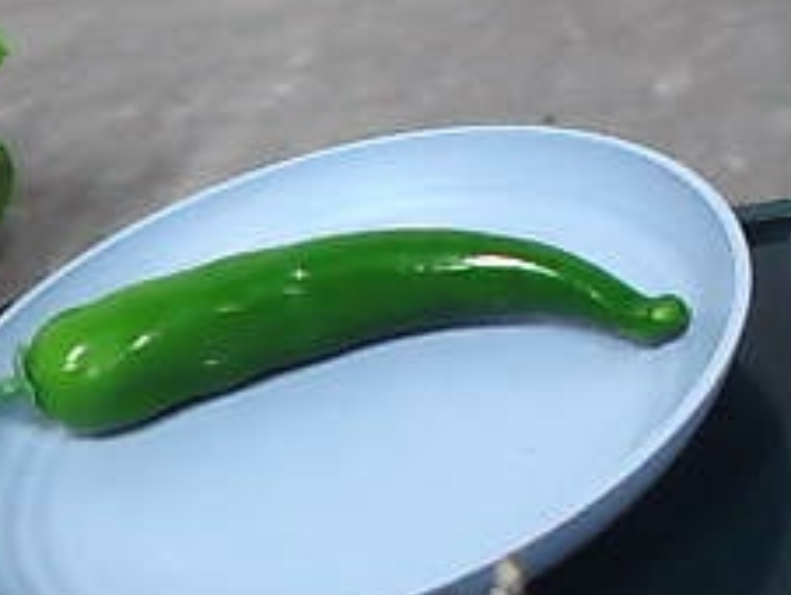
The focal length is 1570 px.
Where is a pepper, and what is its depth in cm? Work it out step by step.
Pixel: (176, 337)
Endpoints: (17, 366), (605, 272)
Apparent size = sqrt((605 - 17)^2 + (366 - 272)^2) = 595 px
Actual size ≈ 14.4 cm
Distance from the camera = focal length * actual size / apparent size = 1570 * 14.4 / 595 = 38.0 cm
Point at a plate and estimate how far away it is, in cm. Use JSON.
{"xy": [278, 526], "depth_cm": 35.1}
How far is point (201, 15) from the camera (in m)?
0.667
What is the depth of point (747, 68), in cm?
49.8
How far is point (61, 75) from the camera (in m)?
0.647
